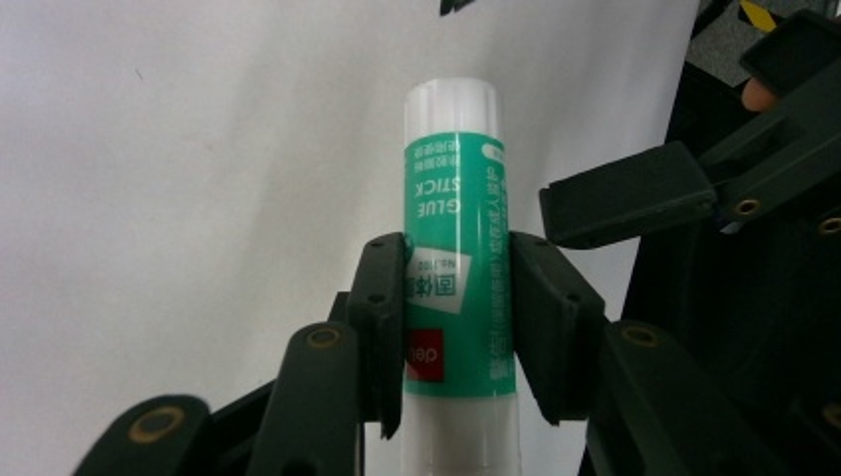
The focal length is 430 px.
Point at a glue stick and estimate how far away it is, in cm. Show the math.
Pixel: (457, 246)
Edge pixels: (405, 276), (508, 276)
Size in pixels = 508 - 405 = 103 px
Physical size: about 1.9 cm
Depth = focal length * physical size / size in pixels = 430 * 1.9 / 103 = 7.9 cm
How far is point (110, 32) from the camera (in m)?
0.158
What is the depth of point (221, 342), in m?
0.165
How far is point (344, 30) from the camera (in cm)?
17.2
